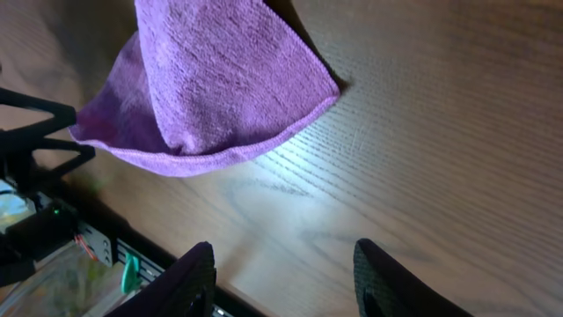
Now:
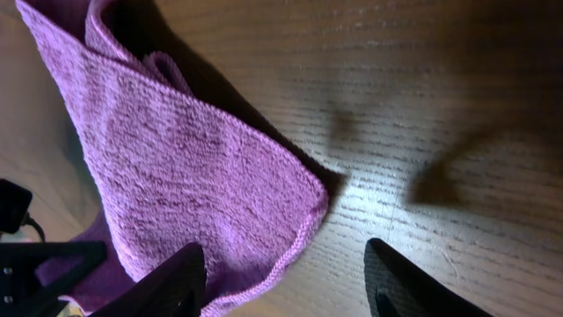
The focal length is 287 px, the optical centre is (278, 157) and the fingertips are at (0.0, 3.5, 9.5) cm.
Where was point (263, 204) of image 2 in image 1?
[289, 95]
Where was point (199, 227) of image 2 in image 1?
[231, 104]
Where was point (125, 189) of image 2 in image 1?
[199, 60]
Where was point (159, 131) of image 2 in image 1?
[241, 26]
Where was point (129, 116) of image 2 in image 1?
[221, 8]
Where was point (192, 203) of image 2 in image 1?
[236, 85]
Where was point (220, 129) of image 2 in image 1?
[282, 38]
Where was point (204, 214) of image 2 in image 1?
[239, 95]
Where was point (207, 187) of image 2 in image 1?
[252, 76]
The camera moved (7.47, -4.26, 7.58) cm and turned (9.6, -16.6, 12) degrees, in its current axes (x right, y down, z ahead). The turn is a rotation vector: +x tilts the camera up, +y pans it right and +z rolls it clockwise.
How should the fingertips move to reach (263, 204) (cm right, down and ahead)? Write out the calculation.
Same point in image 1: (289, 95)
Lens distortion: small
With the camera's turn undone = (289, 95) rotated by (-9.6, 16.6, -12) degrees = (365, 132)
Parallax in x = 365 − 263 = 102 px
Pixels from centre = 365 − 278 = 87 px
Depth = (focal length × move right − pixels from centre × move ahead) ÷ parallax = (287 × 7.47 − 87 × 7.58) ÷ 102 = (2143.89 − 659.46) ÷ 102 = 1484.43 ÷ 102 = 14.6 cm
Right of the camera = (x − centre x) × depth ÷ focal length = (263 − 278) × 14.6 ÷ 287 = -0.8 cm
Down from the camera = (y − centre y) × depth ÷ focal length = (204 − 157) × 14.6 ÷ 287 = 2.4 cm
Offset = (right, down, depth) − fingertips = (-0.8, 2.4, 14.6) − (0.0, 3.5, 9.5) = (-0.8, -1.1, 5.1) cm
Between the fingers? no
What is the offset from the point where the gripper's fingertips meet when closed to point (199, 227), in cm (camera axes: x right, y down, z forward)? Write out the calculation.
Same point in image 1: (231, 104)
Lens distortion: small
With the camera's turn undone = (231, 104) rotated by (-9.6, 16.6, -12) degrees = (310, 155)
Parallax in x = 310 − 199 = 111 px
Pixels from centre = 310 − 278 = 32 px
Depth = (focal length × move right − pixels from centre × move ahead) ÷ parallax = (287 × 7.47 − 32 × 7.58) ÷ 111 = (2143.89 − 242.56) ÷ 111 = 1901.33 ÷ 111 = 17.1 cm
Right of the camera = (x − centre x) × depth ÷ focal length = (199 − 278) × 17.1 ÷ 287 = -4.7 cm
Down from the camera = (y − centre y) × depth ÷ focal length = (227 − 157) × 17.1 ÷ 287 = 4.2 cm
Offset = (right, down, depth) − fingertips = (-4.7, 4.2, 17.1) − (0.0, 3.5, 9.5) = (-4.7, 0.7, 7.6) cm
Between the fingers? no
